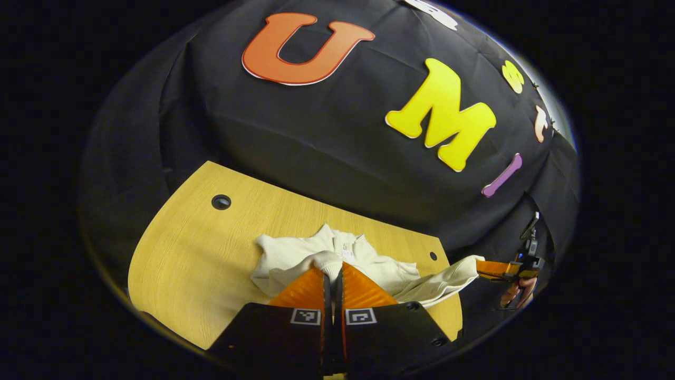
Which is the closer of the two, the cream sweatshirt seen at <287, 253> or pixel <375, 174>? the cream sweatshirt seen at <287, 253>
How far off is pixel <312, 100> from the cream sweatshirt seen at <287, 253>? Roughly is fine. approximately 0.41 meters
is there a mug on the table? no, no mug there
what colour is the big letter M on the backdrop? yellow
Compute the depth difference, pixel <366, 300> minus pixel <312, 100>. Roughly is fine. approximately -0.26 meters
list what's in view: A wooden table with a cream garment on it, a gripper with orange fingers and square markers, another gripper at the right, and colourful letters on a dark cloth backdrop.
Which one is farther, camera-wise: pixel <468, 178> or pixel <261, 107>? pixel <468, 178>
